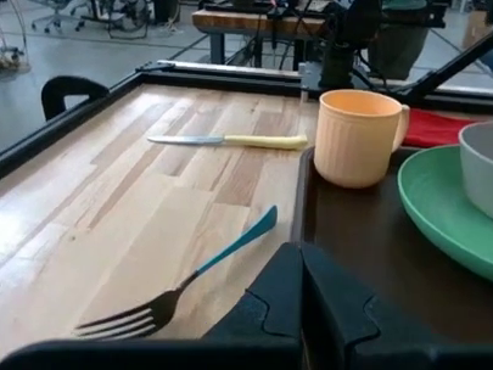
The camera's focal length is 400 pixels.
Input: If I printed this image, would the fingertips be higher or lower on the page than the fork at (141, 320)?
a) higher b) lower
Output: a) higher
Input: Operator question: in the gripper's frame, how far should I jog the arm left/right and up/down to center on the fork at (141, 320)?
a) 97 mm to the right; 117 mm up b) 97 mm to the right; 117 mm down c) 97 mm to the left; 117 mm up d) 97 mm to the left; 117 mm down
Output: d) 97 mm to the left; 117 mm down
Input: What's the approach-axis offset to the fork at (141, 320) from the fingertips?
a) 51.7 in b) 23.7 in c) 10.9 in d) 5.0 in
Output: d) 5.0 in
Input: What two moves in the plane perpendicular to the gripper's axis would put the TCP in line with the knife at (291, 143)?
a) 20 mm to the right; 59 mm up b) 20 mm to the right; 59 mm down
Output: b) 20 mm to the right; 59 mm down
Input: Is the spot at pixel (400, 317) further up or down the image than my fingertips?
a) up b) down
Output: b) down
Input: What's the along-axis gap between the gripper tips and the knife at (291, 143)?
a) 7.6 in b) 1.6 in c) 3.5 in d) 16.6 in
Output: d) 16.6 in
